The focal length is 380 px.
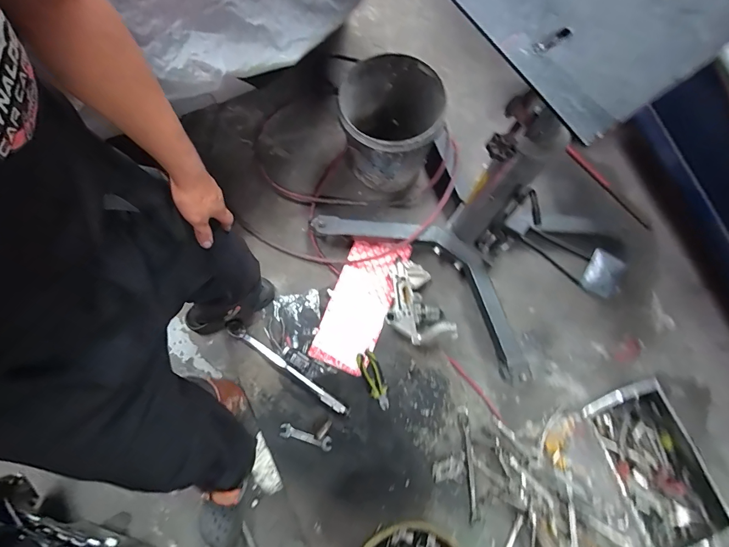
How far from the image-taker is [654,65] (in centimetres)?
47.1

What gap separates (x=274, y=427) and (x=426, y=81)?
43.88 inches

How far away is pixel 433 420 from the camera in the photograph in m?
1.135

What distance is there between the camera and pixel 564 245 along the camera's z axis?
3.417 ft

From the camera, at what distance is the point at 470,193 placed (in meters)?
1.226

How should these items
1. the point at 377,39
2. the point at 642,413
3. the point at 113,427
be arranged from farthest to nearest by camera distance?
1. the point at 377,39
2. the point at 642,413
3. the point at 113,427

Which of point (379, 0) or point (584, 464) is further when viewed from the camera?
point (379, 0)

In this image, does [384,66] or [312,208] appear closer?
[384,66]

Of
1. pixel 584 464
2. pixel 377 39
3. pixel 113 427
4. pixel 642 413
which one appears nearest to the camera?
pixel 113 427

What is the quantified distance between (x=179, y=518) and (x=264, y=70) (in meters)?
1.215

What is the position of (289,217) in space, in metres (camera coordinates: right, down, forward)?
(-0.260, -0.193, 1.322)

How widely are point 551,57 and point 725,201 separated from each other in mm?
954

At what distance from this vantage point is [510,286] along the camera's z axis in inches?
50.18

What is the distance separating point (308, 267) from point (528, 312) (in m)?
0.745

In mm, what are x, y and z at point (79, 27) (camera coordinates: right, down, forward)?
(-255, -220, 341)

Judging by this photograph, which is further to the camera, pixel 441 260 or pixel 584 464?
pixel 441 260

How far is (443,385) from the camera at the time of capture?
114.9 cm

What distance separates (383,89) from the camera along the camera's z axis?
1.207 m

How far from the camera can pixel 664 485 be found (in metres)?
1.034

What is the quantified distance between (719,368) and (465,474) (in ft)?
2.741

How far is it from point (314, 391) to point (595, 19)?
41.13 inches

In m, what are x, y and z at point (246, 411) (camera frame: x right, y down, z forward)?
(-0.347, 0.405, 1.120)

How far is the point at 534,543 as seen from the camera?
1020 mm
